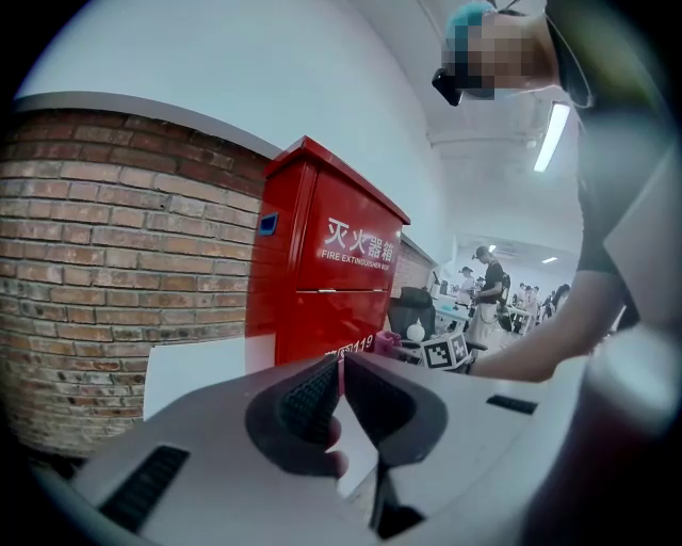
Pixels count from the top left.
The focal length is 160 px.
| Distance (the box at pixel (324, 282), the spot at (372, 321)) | 0.209 m |
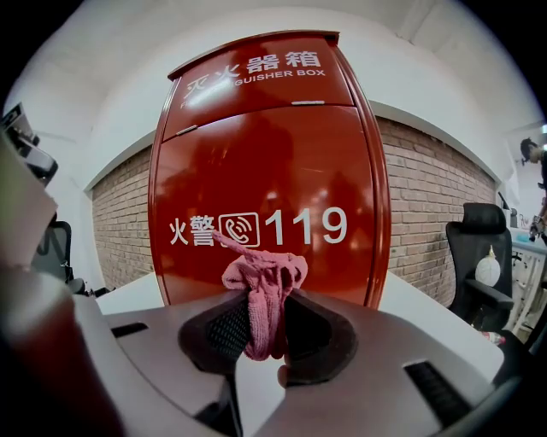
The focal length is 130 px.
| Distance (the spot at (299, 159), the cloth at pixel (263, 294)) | 0.127 m |
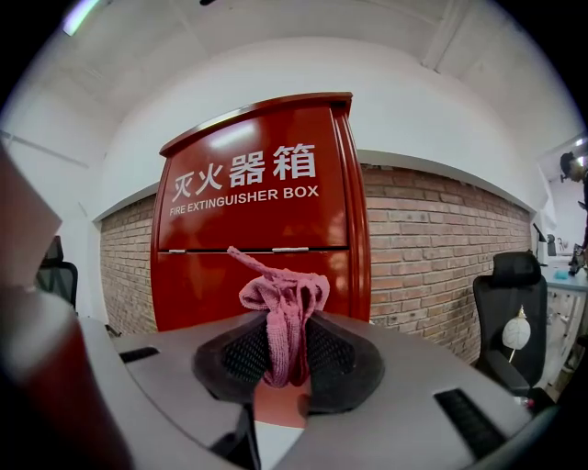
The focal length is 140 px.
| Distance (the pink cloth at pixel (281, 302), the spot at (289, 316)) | 0.011 m |
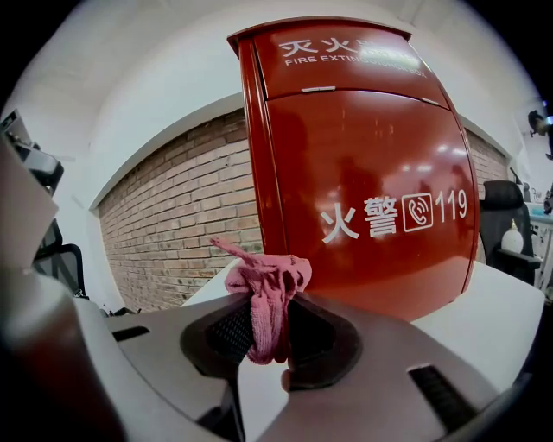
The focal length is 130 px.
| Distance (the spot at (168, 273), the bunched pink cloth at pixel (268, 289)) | 0.958 m |
